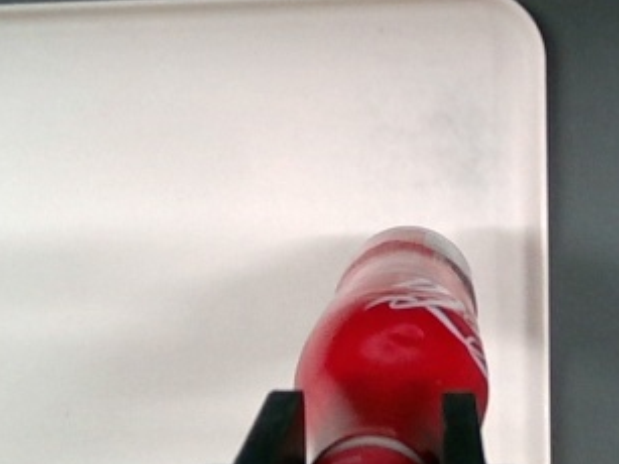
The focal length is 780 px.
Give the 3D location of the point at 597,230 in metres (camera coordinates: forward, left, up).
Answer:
(0.355, -0.136, 0.000)

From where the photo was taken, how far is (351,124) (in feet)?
1.21

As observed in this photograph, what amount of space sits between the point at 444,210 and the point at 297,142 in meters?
0.08

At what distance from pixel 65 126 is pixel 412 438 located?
28.6 centimetres

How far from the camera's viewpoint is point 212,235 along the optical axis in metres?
0.39

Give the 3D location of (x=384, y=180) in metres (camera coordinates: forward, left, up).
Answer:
(0.370, -0.036, 0.025)

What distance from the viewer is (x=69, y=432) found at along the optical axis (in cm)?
42.2

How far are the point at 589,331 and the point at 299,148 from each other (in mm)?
165

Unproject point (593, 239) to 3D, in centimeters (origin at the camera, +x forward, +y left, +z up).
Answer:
(35.6, -13.5, -0.4)

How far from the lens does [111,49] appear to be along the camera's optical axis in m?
0.39

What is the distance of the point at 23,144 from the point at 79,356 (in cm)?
11.0

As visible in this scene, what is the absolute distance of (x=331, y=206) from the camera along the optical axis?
37.7cm

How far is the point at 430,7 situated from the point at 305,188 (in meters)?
0.10

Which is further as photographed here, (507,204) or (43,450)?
(43,450)

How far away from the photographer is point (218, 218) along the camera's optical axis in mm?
389

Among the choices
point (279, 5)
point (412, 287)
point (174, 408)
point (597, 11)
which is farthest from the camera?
point (174, 408)

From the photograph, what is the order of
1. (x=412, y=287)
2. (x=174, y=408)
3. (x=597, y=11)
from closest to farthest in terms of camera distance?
(x=412, y=287), (x=597, y=11), (x=174, y=408)

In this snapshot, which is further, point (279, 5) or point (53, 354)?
point (53, 354)

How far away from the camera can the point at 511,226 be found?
362 millimetres

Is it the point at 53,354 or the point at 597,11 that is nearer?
the point at 597,11

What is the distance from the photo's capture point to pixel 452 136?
0.36 metres

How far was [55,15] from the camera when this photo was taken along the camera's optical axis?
1.270ft
